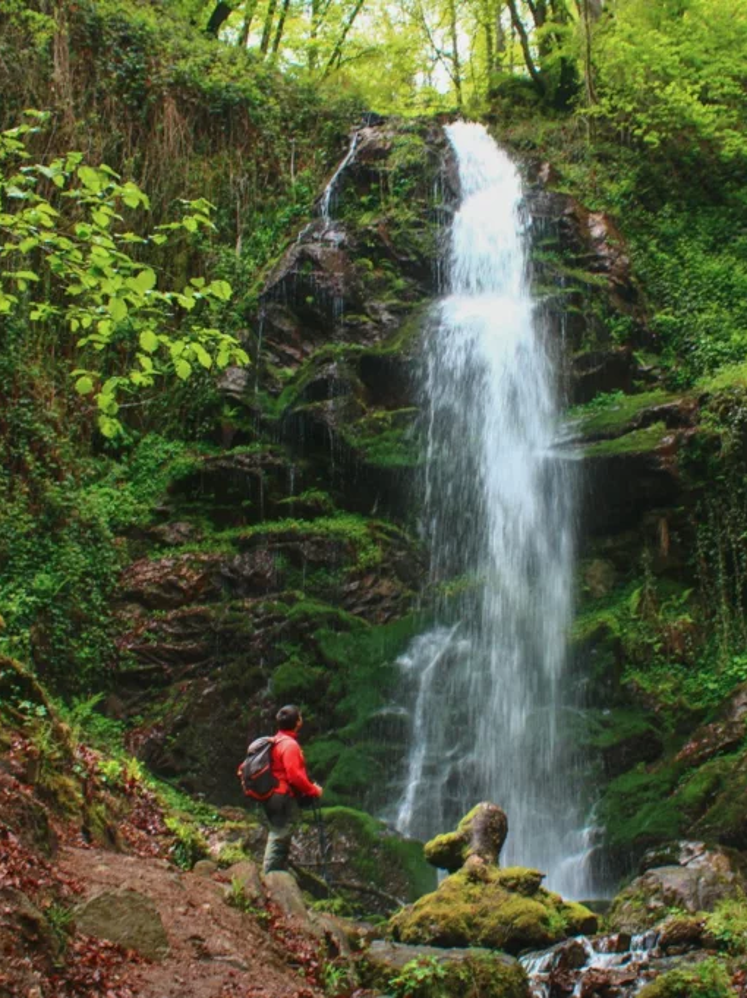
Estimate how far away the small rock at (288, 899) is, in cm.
629.3
